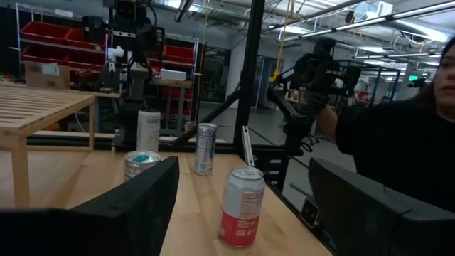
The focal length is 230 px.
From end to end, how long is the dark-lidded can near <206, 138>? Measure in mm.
Estimated 142 mm.
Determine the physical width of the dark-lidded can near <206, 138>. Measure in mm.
About 48 mm, judging by the image.
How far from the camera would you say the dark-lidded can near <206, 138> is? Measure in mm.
The depth is 614 mm.
